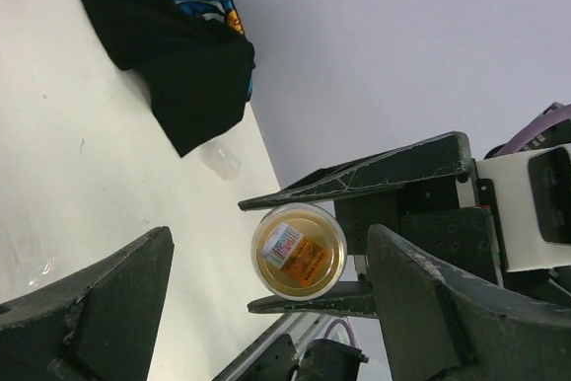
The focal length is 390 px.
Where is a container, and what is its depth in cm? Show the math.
Location: (300, 244)
Edges: (299, 203), (299, 300)
Size in the image = 300 − 203 = 97 px
True size ≈ 4.1 cm
Distance from the camera = focal length × true size ÷ size in the image = 390 × 4.1 ÷ 97 = 16.5 cm
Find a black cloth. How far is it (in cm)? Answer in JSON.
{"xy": [192, 61], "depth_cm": 50.6}
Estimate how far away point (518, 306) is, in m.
0.074
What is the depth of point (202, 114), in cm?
54.2
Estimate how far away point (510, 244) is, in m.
0.191
